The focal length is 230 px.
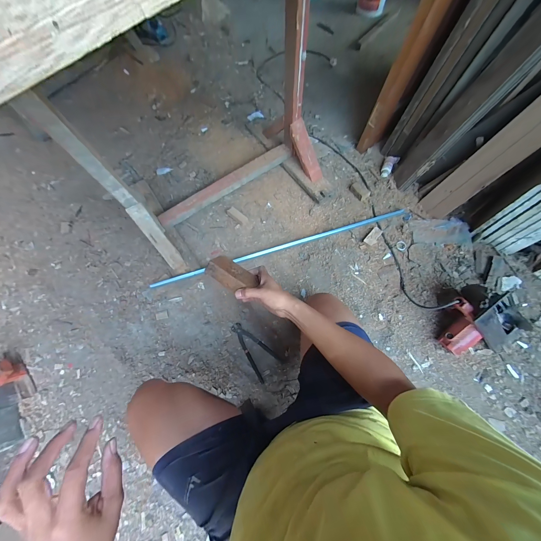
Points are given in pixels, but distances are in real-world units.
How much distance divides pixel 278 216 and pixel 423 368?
78.2 cm

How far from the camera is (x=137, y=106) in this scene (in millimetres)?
1268

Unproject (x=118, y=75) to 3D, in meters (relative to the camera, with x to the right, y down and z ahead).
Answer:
(-0.865, -1.110, 1.328)

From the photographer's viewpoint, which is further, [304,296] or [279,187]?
[279,187]

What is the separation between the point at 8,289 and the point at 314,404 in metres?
1.274

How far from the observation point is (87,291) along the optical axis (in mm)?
946

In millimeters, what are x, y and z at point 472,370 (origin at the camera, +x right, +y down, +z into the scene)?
(687, 339, 794)

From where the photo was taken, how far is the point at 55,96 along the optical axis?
52.14 inches

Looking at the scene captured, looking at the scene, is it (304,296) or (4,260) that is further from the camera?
(4,260)

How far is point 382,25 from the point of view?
4.798 feet

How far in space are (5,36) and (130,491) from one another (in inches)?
41.41

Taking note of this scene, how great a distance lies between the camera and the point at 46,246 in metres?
1.032

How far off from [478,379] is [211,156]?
4.553 feet

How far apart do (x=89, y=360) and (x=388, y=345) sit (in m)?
1.082

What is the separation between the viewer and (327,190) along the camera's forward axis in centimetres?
100.4

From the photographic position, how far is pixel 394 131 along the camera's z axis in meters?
1.023

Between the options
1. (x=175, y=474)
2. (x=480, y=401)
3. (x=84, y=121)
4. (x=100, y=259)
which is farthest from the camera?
(x=84, y=121)

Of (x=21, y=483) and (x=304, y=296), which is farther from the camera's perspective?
(x=304, y=296)

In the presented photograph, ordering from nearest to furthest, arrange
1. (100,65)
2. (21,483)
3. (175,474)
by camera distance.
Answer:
(21,483), (175,474), (100,65)

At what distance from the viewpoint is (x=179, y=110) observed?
1228 mm

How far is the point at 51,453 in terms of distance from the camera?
0.860 ft

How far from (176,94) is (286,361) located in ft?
4.817

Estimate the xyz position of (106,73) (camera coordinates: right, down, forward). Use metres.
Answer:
(-0.945, -1.137, 1.346)
